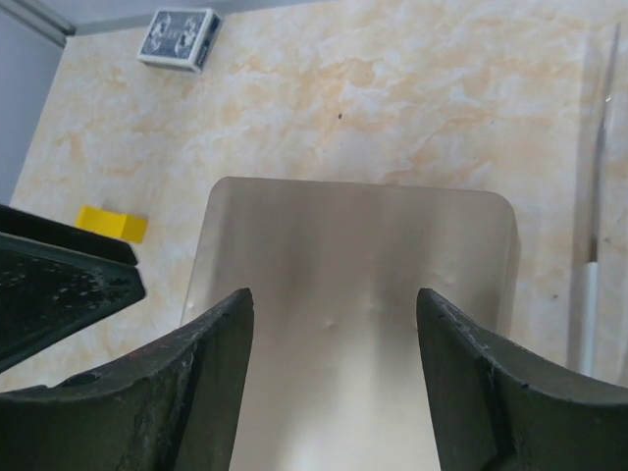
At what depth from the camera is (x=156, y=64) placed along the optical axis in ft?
1.589

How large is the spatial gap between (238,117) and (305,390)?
27.5cm

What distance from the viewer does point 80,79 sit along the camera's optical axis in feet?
1.857

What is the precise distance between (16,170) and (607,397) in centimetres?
72.9

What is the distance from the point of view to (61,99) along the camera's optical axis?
0.576 metres

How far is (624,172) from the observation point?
249mm

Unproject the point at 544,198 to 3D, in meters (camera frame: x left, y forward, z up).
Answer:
(-0.152, 0.268, 0.024)

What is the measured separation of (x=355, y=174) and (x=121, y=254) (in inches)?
7.78

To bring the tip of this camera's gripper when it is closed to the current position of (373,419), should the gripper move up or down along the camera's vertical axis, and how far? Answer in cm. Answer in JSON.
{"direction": "down", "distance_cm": 7.6}

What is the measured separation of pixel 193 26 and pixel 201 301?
314 millimetres

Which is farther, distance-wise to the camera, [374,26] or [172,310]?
[172,310]

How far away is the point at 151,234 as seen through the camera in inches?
17.10

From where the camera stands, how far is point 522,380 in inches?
2.78

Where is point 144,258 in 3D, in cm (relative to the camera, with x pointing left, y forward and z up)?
(16.5, 43.0, -2.3)

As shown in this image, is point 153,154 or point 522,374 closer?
point 522,374

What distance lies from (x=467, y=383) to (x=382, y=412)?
0.480ft

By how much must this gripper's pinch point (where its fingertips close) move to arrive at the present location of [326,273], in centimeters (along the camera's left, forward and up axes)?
(0.0, 10.8, -0.1)

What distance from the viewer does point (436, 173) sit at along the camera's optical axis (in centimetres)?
30.8

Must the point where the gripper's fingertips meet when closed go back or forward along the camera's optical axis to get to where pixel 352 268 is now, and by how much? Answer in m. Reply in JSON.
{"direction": "forward", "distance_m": 0.101}

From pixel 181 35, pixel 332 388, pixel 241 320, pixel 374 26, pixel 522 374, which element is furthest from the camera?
pixel 181 35

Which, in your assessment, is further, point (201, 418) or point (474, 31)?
point (474, 31)

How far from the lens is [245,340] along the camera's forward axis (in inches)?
5.29

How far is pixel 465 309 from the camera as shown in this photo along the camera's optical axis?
0.212 metres

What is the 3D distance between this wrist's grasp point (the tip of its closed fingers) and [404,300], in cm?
9.2

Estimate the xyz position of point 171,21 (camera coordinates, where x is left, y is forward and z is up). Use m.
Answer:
(0.155, 0.475, 0.234)

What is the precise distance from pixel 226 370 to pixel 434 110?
273 millimetres

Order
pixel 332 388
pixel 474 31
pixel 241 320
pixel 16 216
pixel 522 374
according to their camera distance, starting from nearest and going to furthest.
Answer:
pixel 522 374 < pixel 241 320 < pixel 16 216 < pixel 332 388 < pixel 474 31
